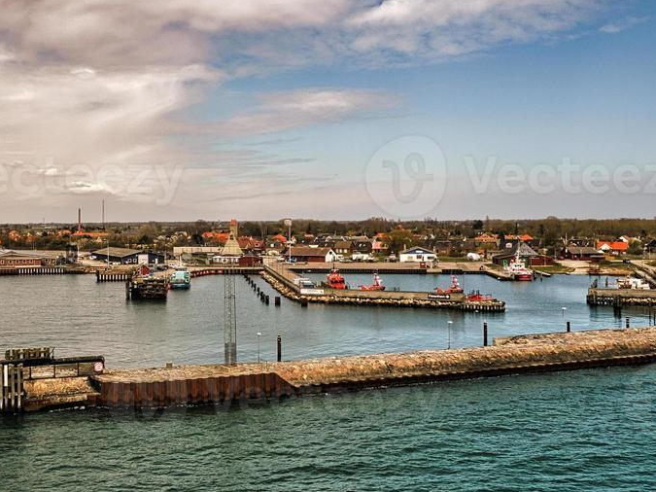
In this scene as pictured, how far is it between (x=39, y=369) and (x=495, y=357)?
30.6 metres

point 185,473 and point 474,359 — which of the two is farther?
point 474,359

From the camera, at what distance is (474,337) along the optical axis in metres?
71.0

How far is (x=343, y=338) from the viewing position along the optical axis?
69.3 meters

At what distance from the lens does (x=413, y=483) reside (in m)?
29.3

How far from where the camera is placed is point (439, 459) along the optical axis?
32.7 meters

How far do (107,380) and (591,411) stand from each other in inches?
1022

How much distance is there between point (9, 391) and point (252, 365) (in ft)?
49.1

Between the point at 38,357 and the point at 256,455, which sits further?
the point at 38,357

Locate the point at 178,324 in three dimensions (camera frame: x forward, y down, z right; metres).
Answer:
(77.86, 8.40, -16.04)

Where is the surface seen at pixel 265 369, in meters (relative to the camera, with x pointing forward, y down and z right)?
(44.37, 7.36, -3.85)

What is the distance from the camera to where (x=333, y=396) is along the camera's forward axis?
44877 millimetres

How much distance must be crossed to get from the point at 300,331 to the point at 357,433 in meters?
38.8

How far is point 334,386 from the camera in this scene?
46.3 m

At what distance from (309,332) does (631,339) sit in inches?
1100

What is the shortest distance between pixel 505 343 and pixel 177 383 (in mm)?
27311

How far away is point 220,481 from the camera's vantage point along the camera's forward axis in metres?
28.6

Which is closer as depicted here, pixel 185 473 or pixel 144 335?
pixel 185 473

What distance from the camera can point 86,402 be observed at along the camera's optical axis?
39.1m

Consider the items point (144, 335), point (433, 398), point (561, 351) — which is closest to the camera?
point (433, 398)

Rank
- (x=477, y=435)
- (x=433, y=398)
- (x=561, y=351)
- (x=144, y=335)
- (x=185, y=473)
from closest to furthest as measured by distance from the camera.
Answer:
(x=185, y=473), (x=477, y=435), (x=433, y=398), (x=561, y=351), (x=144, y=335)

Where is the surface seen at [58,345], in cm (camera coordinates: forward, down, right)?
(5939, 837, -2231)

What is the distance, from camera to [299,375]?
150 feet
